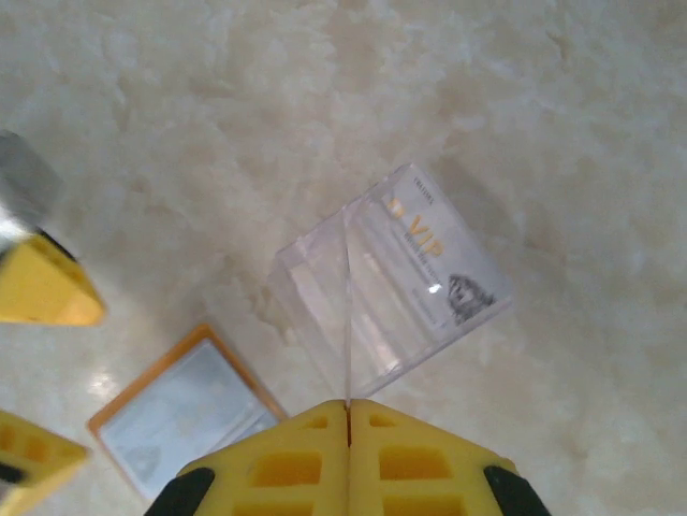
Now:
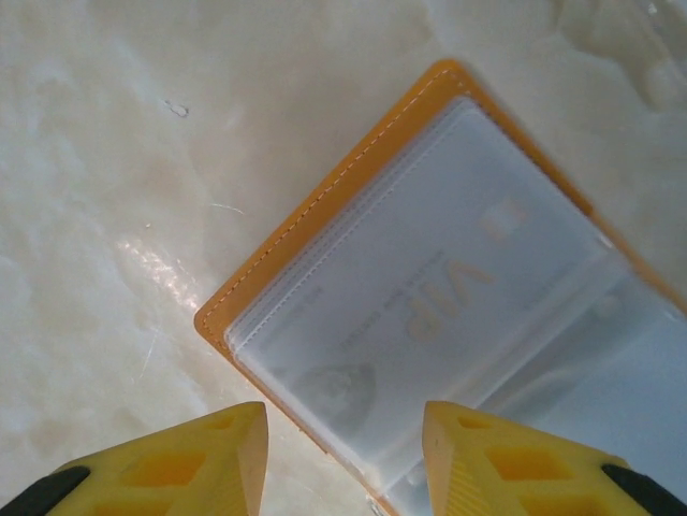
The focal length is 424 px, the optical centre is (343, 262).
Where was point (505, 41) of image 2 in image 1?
[233, 314]
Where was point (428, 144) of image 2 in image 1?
[196, 354]
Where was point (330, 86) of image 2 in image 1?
[164, 325]
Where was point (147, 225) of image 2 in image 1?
[77, 377]
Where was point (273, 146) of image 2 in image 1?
[138, 348]
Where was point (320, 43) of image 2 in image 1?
[163, 308]
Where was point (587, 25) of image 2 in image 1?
[264, 311]
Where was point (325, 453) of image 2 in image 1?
[137, 494]
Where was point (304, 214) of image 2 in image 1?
[145, 378]
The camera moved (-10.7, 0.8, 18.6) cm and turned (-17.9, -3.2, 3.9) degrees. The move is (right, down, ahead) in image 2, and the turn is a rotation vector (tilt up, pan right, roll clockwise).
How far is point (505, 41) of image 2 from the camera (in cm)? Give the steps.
In image 1: (233, 314)
Lens distortion: small
With the camera's turn undone = (233, 314) rotated by (17.9, 3.2, -3.9) degrees = (257, 187)
Shift in x = 257 − 505 = -248 px
Pixels from centre = 257 − 343 = -86 px
Depth = (focal length × move right − pixels from centre × move ahead) / shift = (424 × (-10.7) − (-86) × 18.6) / (-248) = (-4536.8 − (-1599.6)) / (-248) = -2937.2 / (-248) = 11.8 cm
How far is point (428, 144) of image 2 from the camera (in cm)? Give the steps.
In image 1: (196, 354)
Lens distortion: small
With the camera's turn undone = (196, 354) rotated by (17.9, 3.2, -3.9) degrees = (227, 228)
Shift in x = 227 − 428 = -201 px
Pixels from centre = 227 − 343 = -116 px
Depth = (focal length × move right − pixels from centre × move ahead) / shift = (424 × (-10.7) − (-116) × 18.6) / (-201) = (-4536.8 − (-2157.6)) / (-201) = -2379.2 / (-201) = 11.8 cm
